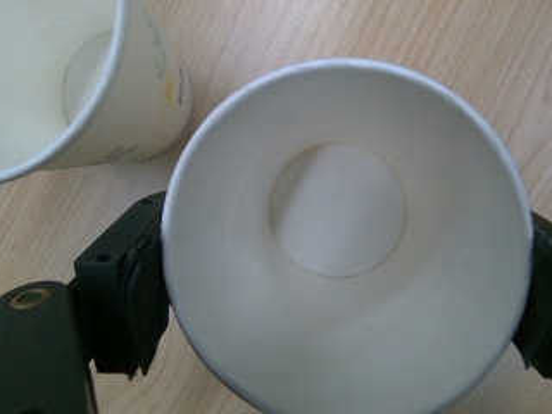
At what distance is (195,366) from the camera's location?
0.158 m

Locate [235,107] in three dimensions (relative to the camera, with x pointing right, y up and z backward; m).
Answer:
(-0.008, 0.020, -0.076)

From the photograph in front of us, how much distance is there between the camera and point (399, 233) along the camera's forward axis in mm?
127

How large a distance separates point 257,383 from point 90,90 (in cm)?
13.6

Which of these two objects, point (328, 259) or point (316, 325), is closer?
point (316, 325)

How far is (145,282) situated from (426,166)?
0.074 m

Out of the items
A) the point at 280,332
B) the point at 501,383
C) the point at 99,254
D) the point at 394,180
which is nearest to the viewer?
the point at 99,254

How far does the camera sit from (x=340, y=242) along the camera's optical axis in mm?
133

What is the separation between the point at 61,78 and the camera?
15.5 centimetres

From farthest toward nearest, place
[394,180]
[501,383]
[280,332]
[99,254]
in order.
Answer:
[501,383]
[394,180]
[280,332]
[99,254]

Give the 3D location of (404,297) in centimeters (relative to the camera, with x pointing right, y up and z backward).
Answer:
(3.5, -2.4, -10.0)

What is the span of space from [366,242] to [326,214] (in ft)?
0.055

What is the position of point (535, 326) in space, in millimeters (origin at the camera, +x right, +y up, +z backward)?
(50, -23, -71)

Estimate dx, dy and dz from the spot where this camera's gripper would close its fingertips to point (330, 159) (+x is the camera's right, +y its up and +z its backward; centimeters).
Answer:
(0.6, 2.3, -1.5)

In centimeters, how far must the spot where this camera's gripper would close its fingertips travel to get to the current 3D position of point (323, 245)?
2.4

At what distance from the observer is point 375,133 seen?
0.335 ft

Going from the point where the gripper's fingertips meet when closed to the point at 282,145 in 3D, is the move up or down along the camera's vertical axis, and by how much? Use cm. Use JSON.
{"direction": "up", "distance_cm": 2.4}

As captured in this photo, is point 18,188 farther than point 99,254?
Yes

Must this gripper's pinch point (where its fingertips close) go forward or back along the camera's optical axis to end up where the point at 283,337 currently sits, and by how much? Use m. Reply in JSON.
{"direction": "back", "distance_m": 0.018}

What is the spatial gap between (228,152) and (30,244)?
0.123 metres

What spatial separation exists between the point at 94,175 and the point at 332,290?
0.109 metres

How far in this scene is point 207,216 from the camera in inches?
3.60

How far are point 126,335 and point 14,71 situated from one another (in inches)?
4.39

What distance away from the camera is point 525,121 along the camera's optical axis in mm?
144

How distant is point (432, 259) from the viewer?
9.9 centimetres

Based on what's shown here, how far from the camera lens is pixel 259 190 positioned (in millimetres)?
119

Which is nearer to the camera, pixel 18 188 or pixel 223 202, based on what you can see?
pixel 223 202
